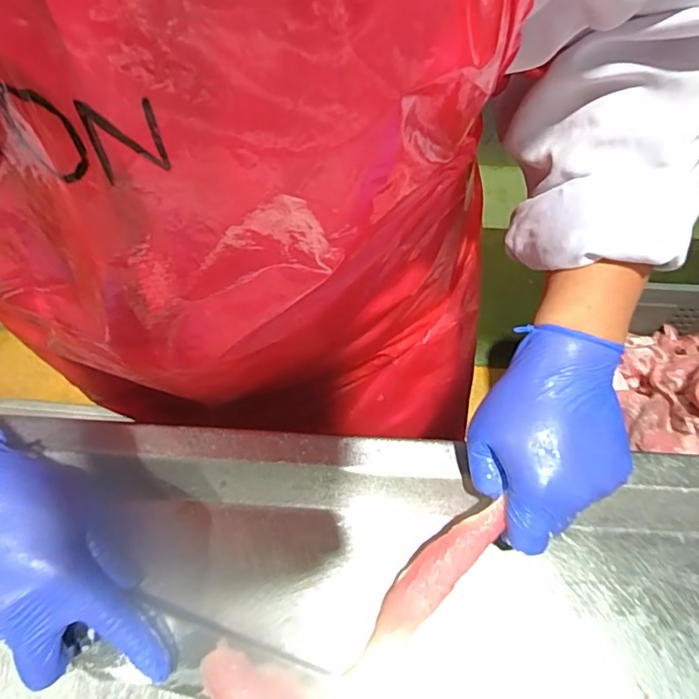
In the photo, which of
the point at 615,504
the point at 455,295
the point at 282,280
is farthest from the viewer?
the point at 455,295

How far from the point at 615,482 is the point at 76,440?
36.4 cm

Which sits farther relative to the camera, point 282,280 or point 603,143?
point 603,143

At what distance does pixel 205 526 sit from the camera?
1.165ft

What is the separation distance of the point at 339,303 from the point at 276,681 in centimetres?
23.1

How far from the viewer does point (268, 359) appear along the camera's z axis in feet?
1.122

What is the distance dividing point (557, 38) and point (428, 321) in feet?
0.879

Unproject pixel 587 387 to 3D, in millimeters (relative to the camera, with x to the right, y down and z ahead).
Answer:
(144, 23, 302)

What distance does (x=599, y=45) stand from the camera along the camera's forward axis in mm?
283

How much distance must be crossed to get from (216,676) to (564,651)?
8.58 inches

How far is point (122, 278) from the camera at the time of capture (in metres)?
0.224

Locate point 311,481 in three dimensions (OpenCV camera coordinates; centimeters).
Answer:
(-2.7, 9.3, 35.5)

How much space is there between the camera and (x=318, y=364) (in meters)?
0.405

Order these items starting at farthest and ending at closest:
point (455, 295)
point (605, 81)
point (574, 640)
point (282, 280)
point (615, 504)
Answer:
point (455, 295)
point (615, 504)
point (574, 640)
point (605, 81)
point (282, 280)

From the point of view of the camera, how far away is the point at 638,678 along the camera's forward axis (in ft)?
1.015

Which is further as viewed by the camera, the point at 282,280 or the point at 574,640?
the point at 574,640

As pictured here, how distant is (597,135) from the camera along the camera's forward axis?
29.7cm

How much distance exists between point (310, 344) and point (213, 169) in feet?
0.622

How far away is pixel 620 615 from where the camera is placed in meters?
0.327

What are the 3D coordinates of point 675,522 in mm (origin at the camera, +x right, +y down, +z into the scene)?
(231, 123, 355)

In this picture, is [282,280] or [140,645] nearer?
[282,280]

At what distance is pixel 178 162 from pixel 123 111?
0.075 feet

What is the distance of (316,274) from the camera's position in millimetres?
252
